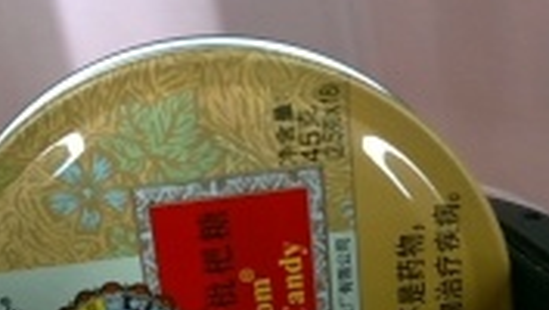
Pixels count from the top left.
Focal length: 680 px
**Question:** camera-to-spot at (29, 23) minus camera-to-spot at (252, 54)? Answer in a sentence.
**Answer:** Along the optical axis, the spot at (29, 23) is offset behind the spot at (252, 54) by 17 centimeters.

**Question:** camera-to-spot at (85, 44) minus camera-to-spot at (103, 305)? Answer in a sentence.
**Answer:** Along the optical axis, the spot at (85, 44) is offset behind the spot at (103, 305) by 17 centimeters.

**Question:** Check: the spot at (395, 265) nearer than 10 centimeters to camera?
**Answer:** Yep

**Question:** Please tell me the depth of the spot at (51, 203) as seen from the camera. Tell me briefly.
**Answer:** The camera depth at the spot at (51, 203) is 6 centimeters.

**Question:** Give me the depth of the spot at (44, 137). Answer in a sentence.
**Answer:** The camera sees the spot at (44, 137) at a depth of 6 centimeters.

